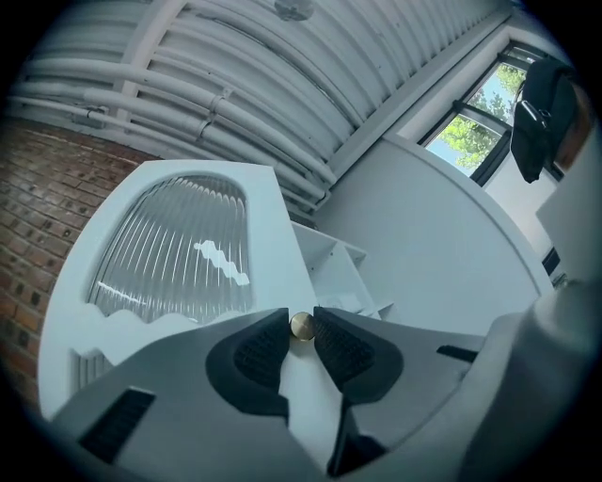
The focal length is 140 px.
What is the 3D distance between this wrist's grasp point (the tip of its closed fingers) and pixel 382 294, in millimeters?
755

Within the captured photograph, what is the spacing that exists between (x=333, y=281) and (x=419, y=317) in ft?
1.952

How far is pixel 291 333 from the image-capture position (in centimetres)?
11.1

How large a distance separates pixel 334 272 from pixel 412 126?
61.55 inches

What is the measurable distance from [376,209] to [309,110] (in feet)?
3.362

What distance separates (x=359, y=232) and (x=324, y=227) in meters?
0.399

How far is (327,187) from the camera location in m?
1.267

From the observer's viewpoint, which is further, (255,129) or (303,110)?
(303,110)

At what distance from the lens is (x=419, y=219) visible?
2.498 ft

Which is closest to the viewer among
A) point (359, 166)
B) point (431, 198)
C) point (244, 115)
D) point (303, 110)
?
point (244, 115)

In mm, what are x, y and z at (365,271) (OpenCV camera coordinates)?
(381, 199, 787)

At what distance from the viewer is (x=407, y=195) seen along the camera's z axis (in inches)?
33.46

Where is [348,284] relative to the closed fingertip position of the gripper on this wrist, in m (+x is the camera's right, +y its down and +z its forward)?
(0.181, 0.134, 0.426)

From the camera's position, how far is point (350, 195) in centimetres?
124.1

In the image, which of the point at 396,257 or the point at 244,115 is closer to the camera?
the point at 244,115

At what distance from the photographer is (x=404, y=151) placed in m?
0.905

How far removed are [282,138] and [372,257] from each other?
995 millimetres

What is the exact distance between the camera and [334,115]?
1056mm

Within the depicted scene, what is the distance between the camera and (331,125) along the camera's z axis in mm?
1124

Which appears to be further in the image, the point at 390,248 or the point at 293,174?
the point at 293,174

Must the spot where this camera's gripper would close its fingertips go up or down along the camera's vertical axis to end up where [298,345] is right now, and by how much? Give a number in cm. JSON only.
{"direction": "down", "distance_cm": 4.4}

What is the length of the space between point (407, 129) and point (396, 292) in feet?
4.737

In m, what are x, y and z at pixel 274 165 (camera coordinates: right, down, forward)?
(-0.184, -0.497, 0.898)

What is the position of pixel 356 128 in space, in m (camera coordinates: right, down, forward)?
(0.567, -1.134, 1.200)

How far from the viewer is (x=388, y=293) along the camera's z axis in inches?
25.86

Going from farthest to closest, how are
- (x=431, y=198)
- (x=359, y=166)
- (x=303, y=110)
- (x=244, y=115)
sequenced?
(x=359, y=166)
(x=303, y=110)
(x=431, y=198)
(x=244, y=115)

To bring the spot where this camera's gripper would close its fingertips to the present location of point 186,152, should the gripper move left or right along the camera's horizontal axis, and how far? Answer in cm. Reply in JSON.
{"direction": "left", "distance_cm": 74.2}
